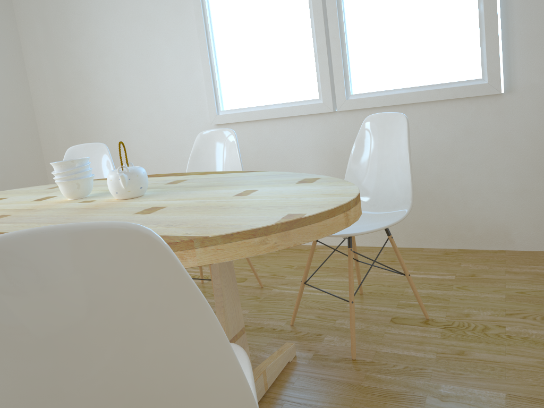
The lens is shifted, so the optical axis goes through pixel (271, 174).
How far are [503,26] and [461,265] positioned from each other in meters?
1.30

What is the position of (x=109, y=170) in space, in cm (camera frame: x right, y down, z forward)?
(-99, -2, 287)

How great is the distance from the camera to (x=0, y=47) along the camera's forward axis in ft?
13.0

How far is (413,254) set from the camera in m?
2.83

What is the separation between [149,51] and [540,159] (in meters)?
2.72

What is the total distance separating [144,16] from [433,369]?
303 centimetres

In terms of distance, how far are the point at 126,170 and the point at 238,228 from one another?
741 millimetres

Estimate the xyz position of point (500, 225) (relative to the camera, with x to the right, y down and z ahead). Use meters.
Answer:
(1.31, 0.29, 2.70)

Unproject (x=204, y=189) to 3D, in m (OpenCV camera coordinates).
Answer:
(-0.25, 0.06, 1.72)

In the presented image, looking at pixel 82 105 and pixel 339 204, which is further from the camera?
pixel 82 105

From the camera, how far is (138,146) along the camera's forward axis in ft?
12.4

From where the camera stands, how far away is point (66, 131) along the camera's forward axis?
4095mm

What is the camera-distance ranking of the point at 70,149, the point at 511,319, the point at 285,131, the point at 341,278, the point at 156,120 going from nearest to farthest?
the point at 511,319, the point at 341,278, the point at 70,149, the point at 285,131, the point at 156,120

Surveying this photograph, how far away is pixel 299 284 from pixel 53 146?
9.13 ft

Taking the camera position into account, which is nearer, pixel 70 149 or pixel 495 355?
pixel 495 355

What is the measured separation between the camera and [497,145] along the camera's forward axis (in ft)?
8.63

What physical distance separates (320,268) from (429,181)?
32.9 inches

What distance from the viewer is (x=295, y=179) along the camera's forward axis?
5.53 ft

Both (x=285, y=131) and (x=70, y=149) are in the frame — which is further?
(x=285, y=131)

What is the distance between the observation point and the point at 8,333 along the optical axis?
60cm

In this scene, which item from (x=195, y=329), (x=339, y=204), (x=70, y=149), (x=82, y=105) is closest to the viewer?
(x=195, y=329)

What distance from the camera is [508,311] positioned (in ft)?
6.63

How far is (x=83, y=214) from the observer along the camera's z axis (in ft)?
5.06
